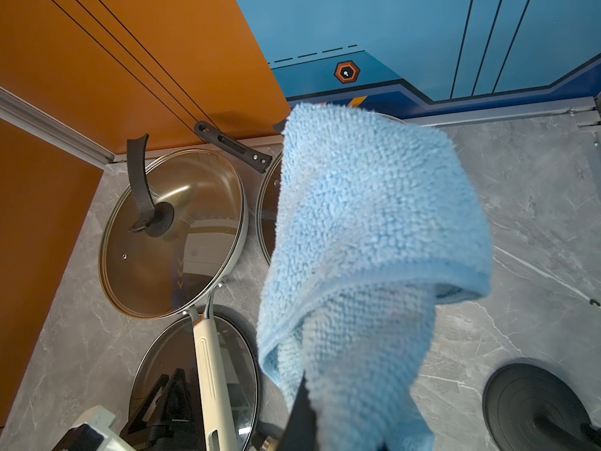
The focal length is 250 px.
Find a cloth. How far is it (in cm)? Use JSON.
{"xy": [383, 246], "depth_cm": 7.0}
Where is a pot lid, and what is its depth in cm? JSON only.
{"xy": [157, 273], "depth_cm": 49.8}
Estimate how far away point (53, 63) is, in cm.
48.0
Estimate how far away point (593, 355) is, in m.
0.33
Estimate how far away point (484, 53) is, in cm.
41.2
